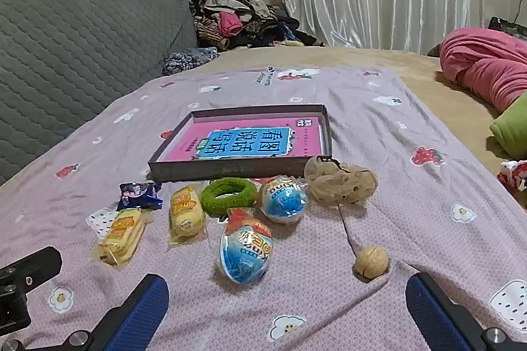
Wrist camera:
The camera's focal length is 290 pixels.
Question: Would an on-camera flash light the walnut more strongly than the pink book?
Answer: yes

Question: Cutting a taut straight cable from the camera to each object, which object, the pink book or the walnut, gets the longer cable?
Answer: the pink book

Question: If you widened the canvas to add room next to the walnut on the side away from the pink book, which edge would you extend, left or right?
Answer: right

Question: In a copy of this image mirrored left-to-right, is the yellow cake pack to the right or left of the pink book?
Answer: right

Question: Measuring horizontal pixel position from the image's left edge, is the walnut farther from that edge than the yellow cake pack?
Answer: yes

